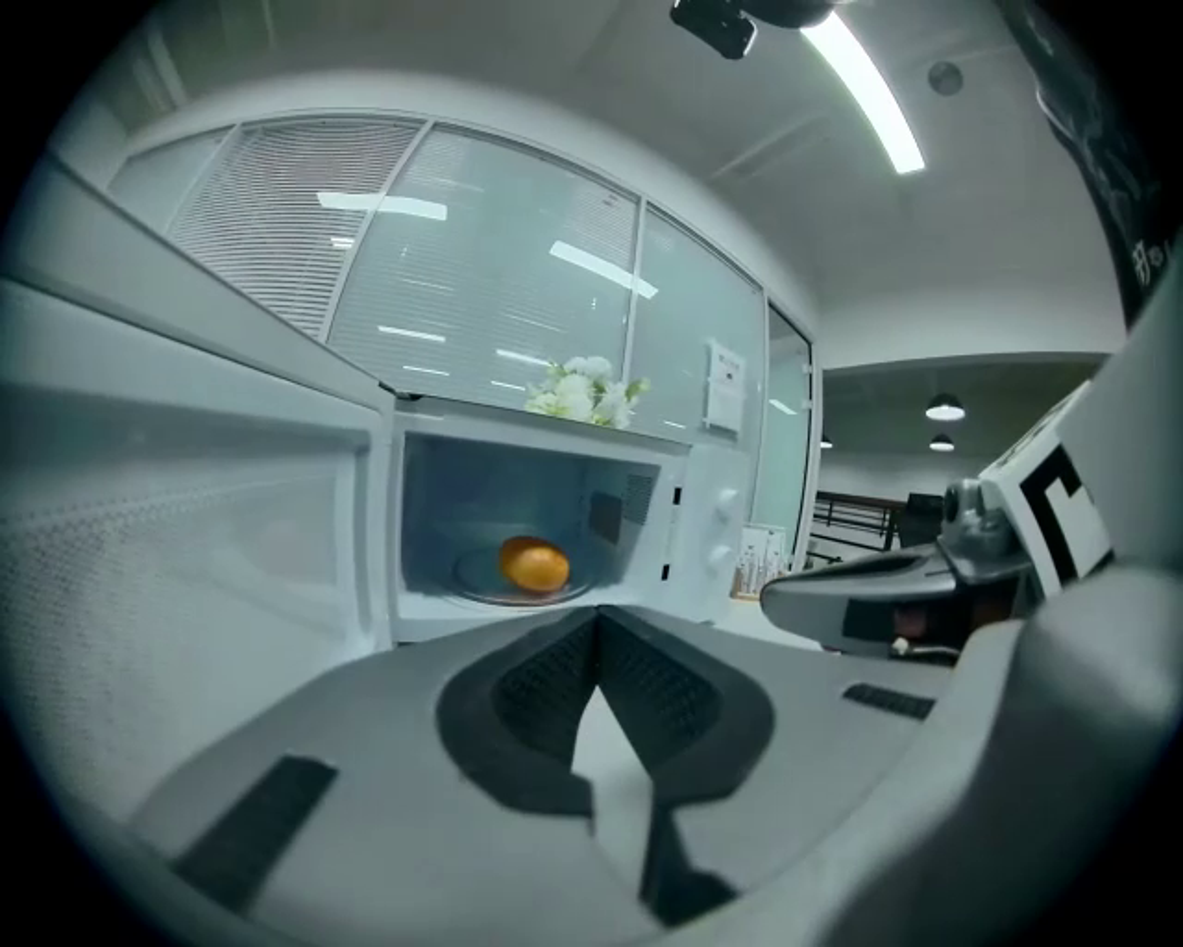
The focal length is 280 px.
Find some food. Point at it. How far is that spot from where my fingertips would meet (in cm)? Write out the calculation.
Where the fingertips would meet: at (612, 600), depth: about 11.0 cm
Food: at (531, 563), depth: about 30.4 cm
Ahead = object depth - fingertip depth = 30.4 - 11.0 = 19.4 cm
Right of the fingertips: about -7.8 cm
Down from the fingertips: about 5.0 cm
Distance = sqrt(ahead^2 + right^2 + down^2) = sqrt(19.4^2 + (-7.8)^2 + 5.0^2) = 21.5 cm
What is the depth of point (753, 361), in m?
1.531
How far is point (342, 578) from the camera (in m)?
0.145
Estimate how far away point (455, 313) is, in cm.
79.2
